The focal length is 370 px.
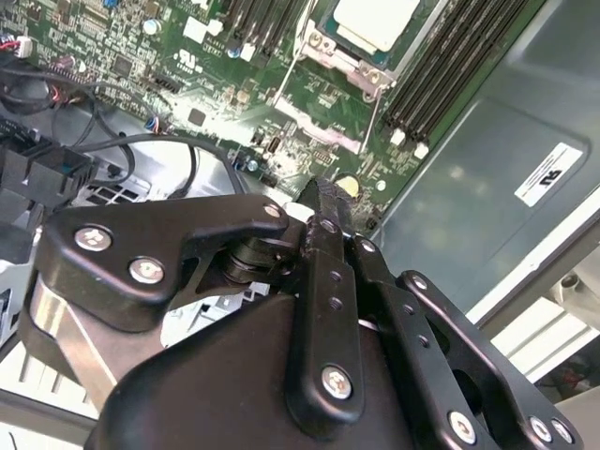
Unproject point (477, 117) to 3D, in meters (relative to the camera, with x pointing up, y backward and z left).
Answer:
(0.070, -0.245, -0.119)

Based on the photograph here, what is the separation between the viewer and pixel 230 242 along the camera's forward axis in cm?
10.7

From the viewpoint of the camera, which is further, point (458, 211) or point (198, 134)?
point (198, 134)

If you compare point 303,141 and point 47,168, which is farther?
point 303,141

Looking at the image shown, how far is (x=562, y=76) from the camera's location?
0.620 ft

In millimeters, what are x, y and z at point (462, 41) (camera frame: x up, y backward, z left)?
(118, -240, -107)

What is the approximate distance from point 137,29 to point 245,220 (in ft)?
0.686

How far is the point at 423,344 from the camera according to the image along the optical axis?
0.087 meters

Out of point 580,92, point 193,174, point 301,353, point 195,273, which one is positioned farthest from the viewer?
point 193,174

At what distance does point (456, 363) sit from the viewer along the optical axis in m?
0.102

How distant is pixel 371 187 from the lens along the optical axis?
0.293 m

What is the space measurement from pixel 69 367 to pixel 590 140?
0.199m

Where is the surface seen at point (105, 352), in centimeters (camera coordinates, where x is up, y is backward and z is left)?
(-2.2, -6.3, 3.3)

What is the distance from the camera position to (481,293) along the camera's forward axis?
0.159 metres

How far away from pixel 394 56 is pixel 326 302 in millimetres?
215

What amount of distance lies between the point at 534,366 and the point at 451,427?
43.7 cm

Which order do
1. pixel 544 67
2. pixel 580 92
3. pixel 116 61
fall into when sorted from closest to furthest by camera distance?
pixel 580 92
pixel 544 67
pixel 116 61

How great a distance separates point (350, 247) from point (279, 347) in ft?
0.212

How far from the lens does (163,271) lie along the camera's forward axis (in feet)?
0.236

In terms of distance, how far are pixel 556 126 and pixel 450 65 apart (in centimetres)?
9.4

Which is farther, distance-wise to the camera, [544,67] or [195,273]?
[544,67]

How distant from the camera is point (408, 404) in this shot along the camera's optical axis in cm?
7.2

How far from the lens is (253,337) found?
0.235ft
